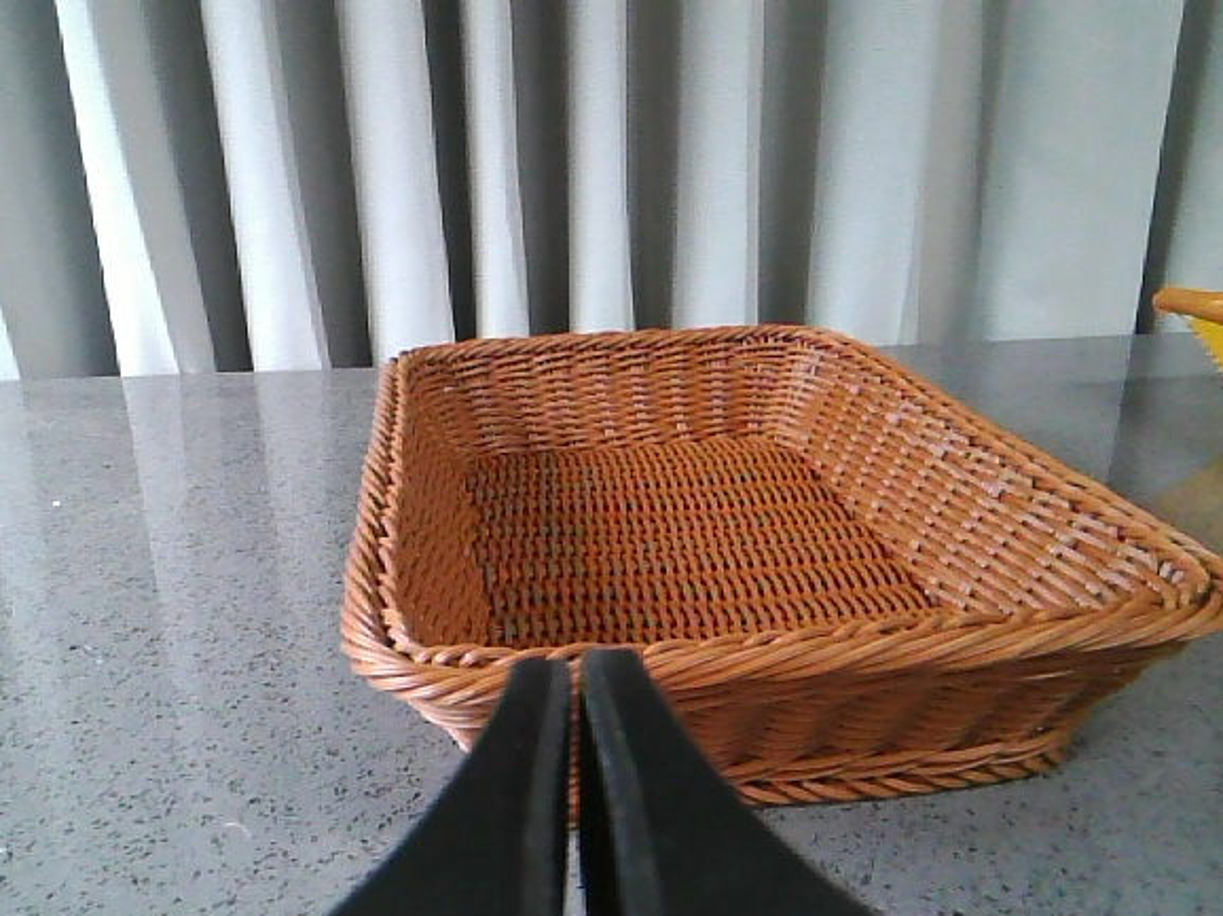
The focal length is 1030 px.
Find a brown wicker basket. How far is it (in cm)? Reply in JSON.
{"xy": [805, 646], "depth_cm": 24.6}
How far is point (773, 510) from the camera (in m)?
0.47
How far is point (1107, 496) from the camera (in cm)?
33.6
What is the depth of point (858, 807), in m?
0.30
